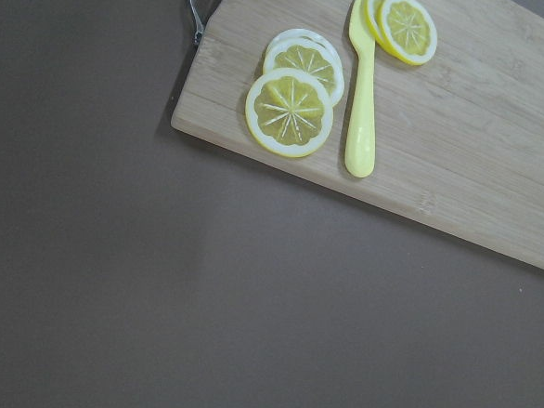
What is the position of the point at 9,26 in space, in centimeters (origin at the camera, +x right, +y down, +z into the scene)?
(-16.1, -10.9, 26.4)

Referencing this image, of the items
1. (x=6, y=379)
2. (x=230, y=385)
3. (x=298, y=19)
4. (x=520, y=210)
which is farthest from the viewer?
(x=520, y=210)

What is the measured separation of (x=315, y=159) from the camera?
28.9cm

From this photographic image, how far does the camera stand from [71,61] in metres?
0.271

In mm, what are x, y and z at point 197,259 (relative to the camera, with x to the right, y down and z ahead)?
(-46, 34, 266)

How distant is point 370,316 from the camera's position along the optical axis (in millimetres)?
294

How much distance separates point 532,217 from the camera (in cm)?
34.1

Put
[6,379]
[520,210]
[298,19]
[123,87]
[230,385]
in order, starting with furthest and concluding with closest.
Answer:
[520,210], [298,19], [123,87], [230,385], [6,379]

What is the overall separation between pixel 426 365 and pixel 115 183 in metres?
0.239

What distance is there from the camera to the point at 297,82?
281 mm

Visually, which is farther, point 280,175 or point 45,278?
point 280,175

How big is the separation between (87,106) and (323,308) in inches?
7.75

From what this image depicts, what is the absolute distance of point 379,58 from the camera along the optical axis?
328mm

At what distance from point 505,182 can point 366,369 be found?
184mm

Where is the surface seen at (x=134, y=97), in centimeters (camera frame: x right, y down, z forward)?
(-8.9, -6.9, 27.8)

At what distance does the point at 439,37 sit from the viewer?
1.166ft

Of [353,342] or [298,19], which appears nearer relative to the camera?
[353,342]

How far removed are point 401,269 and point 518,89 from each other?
197 millimetres

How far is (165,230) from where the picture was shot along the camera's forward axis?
26.4 cm

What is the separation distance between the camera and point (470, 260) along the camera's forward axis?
332mm

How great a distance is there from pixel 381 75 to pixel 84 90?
208mm

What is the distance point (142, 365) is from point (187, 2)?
0.242 meters

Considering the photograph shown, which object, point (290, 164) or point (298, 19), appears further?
point (298, 19)
